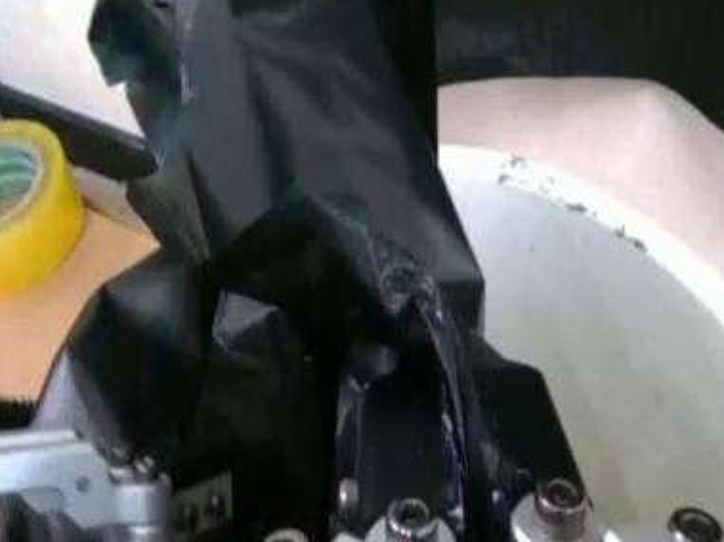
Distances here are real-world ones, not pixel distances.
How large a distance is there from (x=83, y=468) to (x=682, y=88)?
0.347 meters

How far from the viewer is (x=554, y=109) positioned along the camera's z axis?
0.410 metres

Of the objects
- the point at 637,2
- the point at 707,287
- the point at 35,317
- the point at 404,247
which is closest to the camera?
the point at 404,247

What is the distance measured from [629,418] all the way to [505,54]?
0.175 m

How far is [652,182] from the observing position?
0.404 m

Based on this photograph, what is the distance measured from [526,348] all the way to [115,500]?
0.206 m

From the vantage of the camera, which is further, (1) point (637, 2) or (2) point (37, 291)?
(2) point (37, 291)

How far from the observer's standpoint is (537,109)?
416 millimetres

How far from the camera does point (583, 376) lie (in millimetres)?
282

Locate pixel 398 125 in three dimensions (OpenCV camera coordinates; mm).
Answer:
(8, -25, 144)

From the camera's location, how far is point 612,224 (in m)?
0.250

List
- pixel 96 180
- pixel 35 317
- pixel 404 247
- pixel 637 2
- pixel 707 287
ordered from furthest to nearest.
1. pixel 96 180
2. pixel 35 317
3. pixel 637 2
4. pixel 707 287
5. pixel 404 247

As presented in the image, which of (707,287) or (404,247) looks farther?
(707,287)

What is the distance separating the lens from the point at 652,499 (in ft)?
0.893

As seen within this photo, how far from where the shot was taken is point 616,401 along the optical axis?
27.6cm

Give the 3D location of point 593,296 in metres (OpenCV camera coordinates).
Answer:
(0.099, 0.008, 0.264)

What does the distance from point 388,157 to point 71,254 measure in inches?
18.28

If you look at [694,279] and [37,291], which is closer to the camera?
[694,279]

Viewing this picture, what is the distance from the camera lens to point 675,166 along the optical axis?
39.1cm

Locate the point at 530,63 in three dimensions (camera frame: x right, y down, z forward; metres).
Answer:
(0.098, -0.090, 0.369)

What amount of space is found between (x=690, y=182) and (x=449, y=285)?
1.057ft

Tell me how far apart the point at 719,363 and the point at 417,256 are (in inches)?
6.35

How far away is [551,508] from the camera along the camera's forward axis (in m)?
0.088
